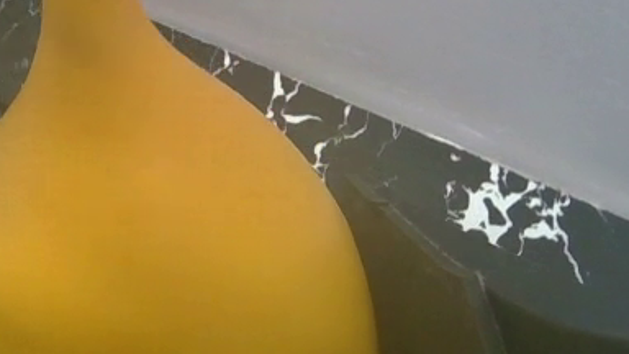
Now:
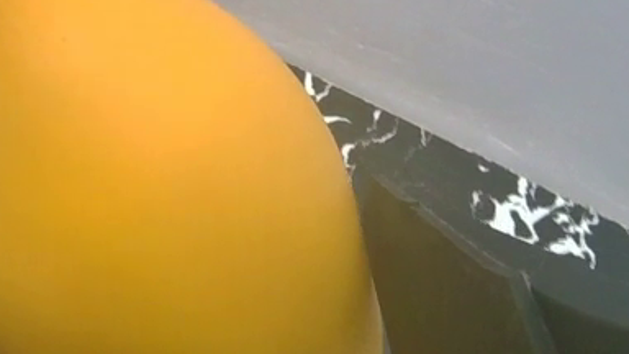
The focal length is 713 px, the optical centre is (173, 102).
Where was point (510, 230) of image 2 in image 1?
[483, 219]
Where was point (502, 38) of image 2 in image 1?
[465, 31]
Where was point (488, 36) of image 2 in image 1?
[452, 30]
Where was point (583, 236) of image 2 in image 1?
[556, 219]
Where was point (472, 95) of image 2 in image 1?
[440, 87]
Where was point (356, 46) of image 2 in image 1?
[322, 44]
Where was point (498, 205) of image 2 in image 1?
[472, 194]
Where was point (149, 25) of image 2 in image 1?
moved
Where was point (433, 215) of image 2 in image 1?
on the gripper
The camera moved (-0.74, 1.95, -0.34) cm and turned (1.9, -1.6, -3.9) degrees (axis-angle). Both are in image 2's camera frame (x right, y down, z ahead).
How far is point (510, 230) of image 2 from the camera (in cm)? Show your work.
Same point in image 1: (483, 219)
Lens distortion: small
With the camera's turn undone = (483, 219) rotated by (-1.9, 1.6, 3.9) degrees = (499, 267)
Disparity in y = 267 - 230 = 37 px
Pixels from centre = 267 - 102 = 165 px
Depth = (focal length * move down - pixels from centre * move ahead) / disparity = (713 * 1.95 - 165 * (-0.34)) / 37 = (1390.35 - (-56.1)) / 37 = 1446.45 / 37 = 39.1 cm
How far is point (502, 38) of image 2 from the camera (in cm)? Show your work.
Same point in image 1: (465, 31)
Lens distortion: small
With the camera's turn undone = (465, 31) rotated by (-1.9, 1.6, 3.9) degrees = (491, 75)
Disparity in y = 75 - 38 = 37 px
Pixels from centre = 75 - 102 = -27 px
Depth = (focal length * move down - pixels from centre * move ahead) / disparity = (713 * 1.95 - (-27) * (-0.34)) / 37 = (1390.35 - 9.18) / 37 = 1381.17 / 37 = 37.3 cm
